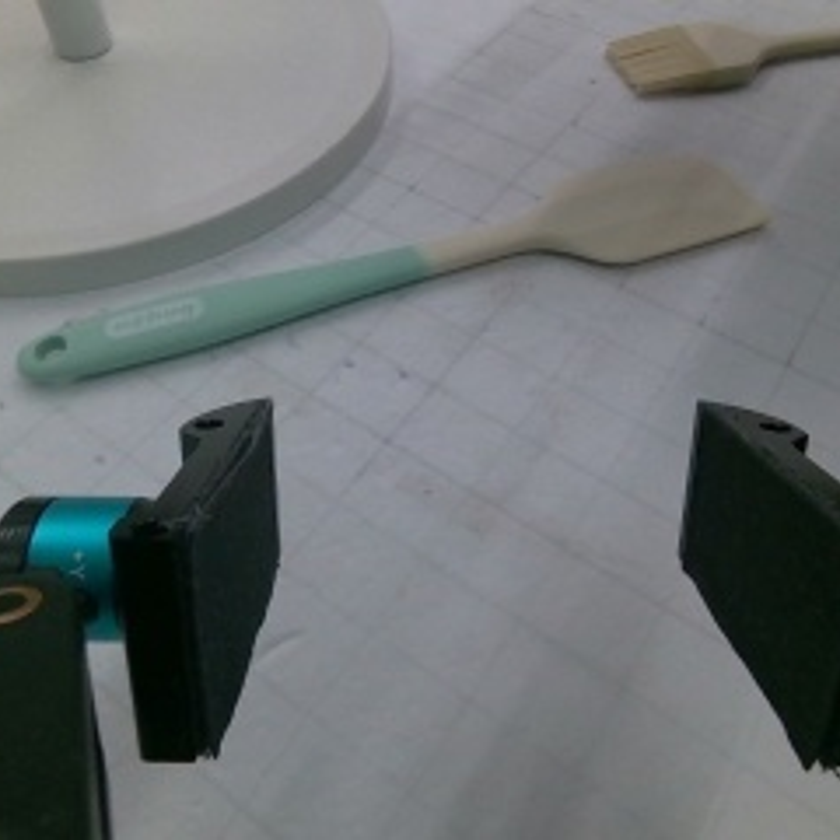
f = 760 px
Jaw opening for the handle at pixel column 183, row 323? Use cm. 1.5
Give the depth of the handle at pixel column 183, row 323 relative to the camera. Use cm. 19.1
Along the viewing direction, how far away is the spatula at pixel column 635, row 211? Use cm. 22.7
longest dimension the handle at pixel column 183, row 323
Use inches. 4.2
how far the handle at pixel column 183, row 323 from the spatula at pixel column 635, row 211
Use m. 0.135
